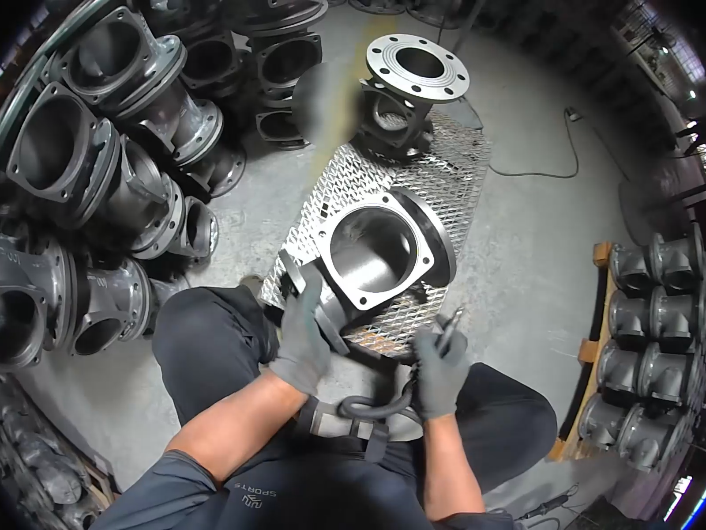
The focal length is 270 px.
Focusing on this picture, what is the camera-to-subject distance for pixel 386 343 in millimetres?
593

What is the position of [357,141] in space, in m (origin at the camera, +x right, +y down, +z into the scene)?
(0.011, -0.318, 0.648)

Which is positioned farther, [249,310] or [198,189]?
[198,189]

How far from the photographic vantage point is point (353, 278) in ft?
1.778

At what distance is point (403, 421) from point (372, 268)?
50.1 cm

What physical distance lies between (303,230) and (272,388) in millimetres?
379

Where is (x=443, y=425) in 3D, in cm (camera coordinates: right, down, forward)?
(13.1, 23.1, 32.5)

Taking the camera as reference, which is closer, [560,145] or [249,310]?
[249,310]

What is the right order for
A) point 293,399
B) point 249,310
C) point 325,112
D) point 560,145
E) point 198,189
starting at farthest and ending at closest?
point 560,145
point 325,112
point 198,189
point 249,310
point 293,399

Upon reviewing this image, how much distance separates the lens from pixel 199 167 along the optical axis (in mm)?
634

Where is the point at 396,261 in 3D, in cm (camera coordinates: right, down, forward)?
(9.9, -0.8, 61.4)

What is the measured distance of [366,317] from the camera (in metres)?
0.591

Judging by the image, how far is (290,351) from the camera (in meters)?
0.325

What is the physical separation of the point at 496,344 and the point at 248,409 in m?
0.838

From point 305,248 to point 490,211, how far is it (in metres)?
0.690

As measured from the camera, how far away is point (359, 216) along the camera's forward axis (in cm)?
45.2

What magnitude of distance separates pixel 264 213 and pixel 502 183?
88.2 centimetres

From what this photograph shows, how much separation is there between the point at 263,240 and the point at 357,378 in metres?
0.501

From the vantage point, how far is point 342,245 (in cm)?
50.8

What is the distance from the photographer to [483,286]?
33.39 inches

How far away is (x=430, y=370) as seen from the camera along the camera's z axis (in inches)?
13.80

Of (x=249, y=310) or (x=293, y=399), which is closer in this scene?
(x=293, y=399)

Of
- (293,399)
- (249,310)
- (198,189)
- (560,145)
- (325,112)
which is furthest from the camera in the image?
(560,145)
